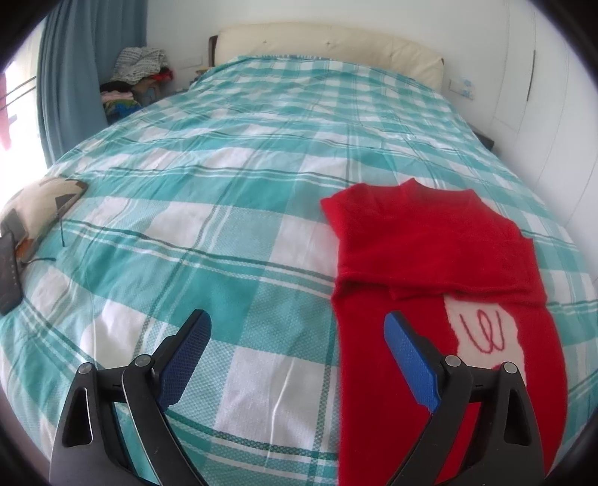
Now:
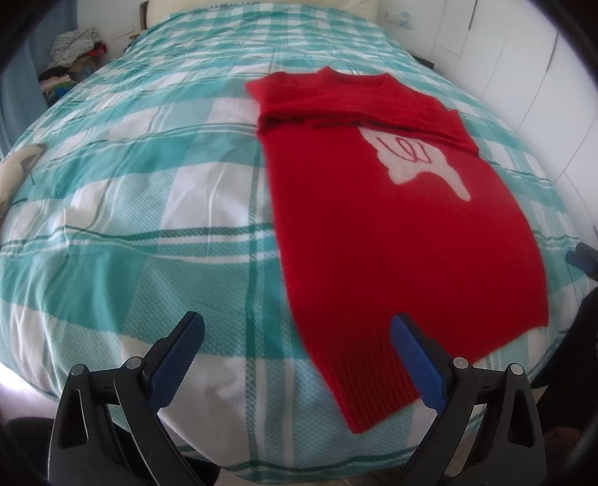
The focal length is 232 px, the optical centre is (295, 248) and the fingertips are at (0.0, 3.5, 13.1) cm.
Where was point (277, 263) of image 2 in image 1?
out of view
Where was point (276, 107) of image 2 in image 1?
[360, 262]
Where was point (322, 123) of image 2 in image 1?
[408, 296]
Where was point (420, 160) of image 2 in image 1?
[495, 347]
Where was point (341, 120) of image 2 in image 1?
[429, 292]
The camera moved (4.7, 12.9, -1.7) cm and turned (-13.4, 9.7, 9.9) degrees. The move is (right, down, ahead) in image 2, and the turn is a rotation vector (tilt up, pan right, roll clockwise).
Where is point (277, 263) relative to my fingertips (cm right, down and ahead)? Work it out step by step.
Match in image 1: out of view, so can't triangulate
Depth ≈ 15.0 cm
Right of the camera = (x - centre x) * depth / focal length = (277 - 295) * 15.0 / 232 = -1.2 cm
Down from the camera = (y - centre y) * depth / focal length = (263 - 248) * 15.0 / 232 = 1.0 cm
From the fingertips = (right, down, depth) - fingertips = (-1.2, 1.0, 15.0) - (0.0, 3.5, 13.1) = (-1.2, -2.5, 1.9) cm
If I closed now, would that point be between the fingertips? no
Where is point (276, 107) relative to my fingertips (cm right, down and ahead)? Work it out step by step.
Match in image 1: (360, 262)
Lens distortion: too large to triangulate
Depth ≈ 25.3 cm
Right of the camera ≈ -2.4 cm
Down from the camera ≈ -17.9 cm
From the fingertips = (right, down, depth) - fingertips = (-2.4, -17.9, 25.3) - (0.0, 3.5, 13.1) = (-2.4, -21.4, 12.2) cm
If I closed now, would that point be between the fingertips? no
